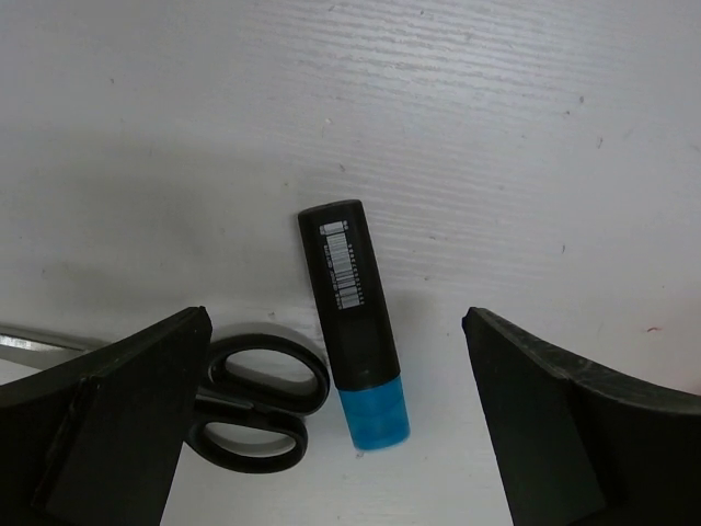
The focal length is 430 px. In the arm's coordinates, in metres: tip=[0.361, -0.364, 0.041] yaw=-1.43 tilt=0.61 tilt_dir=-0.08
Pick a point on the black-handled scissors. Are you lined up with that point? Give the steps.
Black-handled scissors: at (259, 399)
Going straight down, the gripper lands at: (333, 306)
Offset right in the picture ~ -0.030 m
Offset up in the picture ~ -0.042 m
Picture right, in the arm's axes = (cos(yaw), sin(yaw)) = (cos(-1.43), sin(-1.43)) = (0.140, -0.990)
Picture up, in the arm's axes = (-sin(yaw), cos(yaw)) = (0.990, 0.140)
Move = offset right * picture right + offset up * picture up = -0.030 * (0.140, -0.990) + (-0.042) * (0.990, 0.140) = (-0.046, 0.024) m
New position = tip + move = (0.361, -0.364) + (-0.046, 0.024) = (0.315, -0.340) m
Length of the move = sqrt((-0.046)**2 + 0.024**2) = 0.052 m
Lined up (within 0.02 m)? 0.052 >= 0.02, so no
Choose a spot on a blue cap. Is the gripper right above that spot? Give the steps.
Blue cap: at (375, 415)
Going straight down, the gripper lands at: (333, 306)
Offset right in the picture ~ 0.015 m
Offset up in the picture ~ -0.048 m
Picture right, in the arm's axes = (cos(yaw), sin(yaw)) = (cos(-1.43), sin(-1.43)) = (0.140, -0.990)
Picture up, in the arm's axes = (-sin(yaw), cos(yaw)) = (0.990, 0.140)
Move = offset right * picture right + offset up * picture up = 0.015 * (0.140, -0.990) + (-0.048) * (0.990, 0.140) = (-0.045, -0.022) m
New position = tip + move = (0.361, -0.364) + (-0.045, -0.022) = (0.316, -0.386) m
Length of the move = sqrt((-0.045)**2 + (-0.022)**2) = 0.050 m
Lined up (within 0.02 m)? 0.050 >= 0.02, so no
